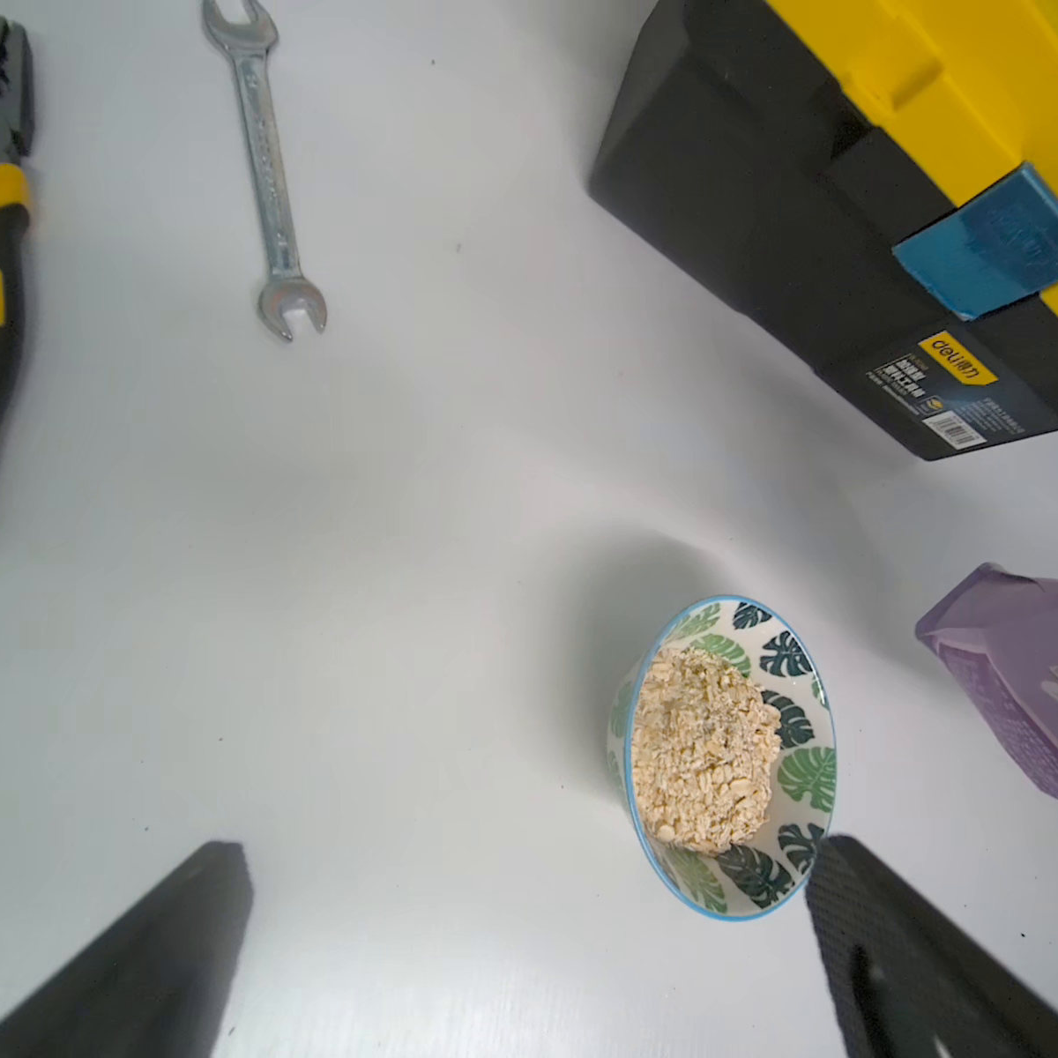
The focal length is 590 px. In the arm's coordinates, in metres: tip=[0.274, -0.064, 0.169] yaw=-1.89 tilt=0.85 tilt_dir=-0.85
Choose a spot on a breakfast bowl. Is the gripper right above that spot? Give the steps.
Breakfast bowl: pixel (802, 780)
Going straight down, the gripper lands at: (324, 757)
Error right in the image ~ 0.204 m
Error up in the image ~ -0.017 m
Image right, in the arm's axes = (cos(yaw), sin(yaw)) = (cos(-1.89), sin(-1.89)) = (-0.314, -0.949)
Image up, in the arm's axes = (-sin(yaw), cos(yaw)) = (0.949, -0.314)
Move = error right * image right + error up * image up = 0.204 * (-0.314, -0.949) + (-0.017) * (0.949, -0.314) = (-0.080, -0.188) m
Goal = tip + move = (0.274, -0.064) + (-0.080, -0.188) = (0.194, -0.252) m
Distance to move = sqrt((-0.080)**2 + (-0.188)**2) = 0.204 m
Lined up (within 0.02 m)? 0.204 >= 0.02, so no
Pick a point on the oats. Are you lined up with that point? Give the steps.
Oats: pixel (701, 751)
Going straight down, the gripper lands at: (324, 757)
Error right in the image ~ 0.151 m
Error up in the image ~ -0.003 m
Image right, in the arm's axes = (cos(yaw), sin(yaw)) = (cos(-1.89), sin(-1.89)) = (-0.314, -0.949)
Image up, in the arm's axes = (-sin(yaw), cos(yaw)) = (0.949, -0.314)
Move = error right * image right + error up * image up = 0.151 * (-0.314, -0.949) + (-0.003) * (0.949, -0.314) = (-0.050, -0.142) m
Goal = tip + move = (0.274, -0.064) + (-0.050, -0.142) = (0.224, -0.206) m
Distance to move = sqrt((-0.050)**2 + (-0.142)**2) = 0.151 m
Lined up (within 0.02 m)? 0.151 >= 0.02, so no
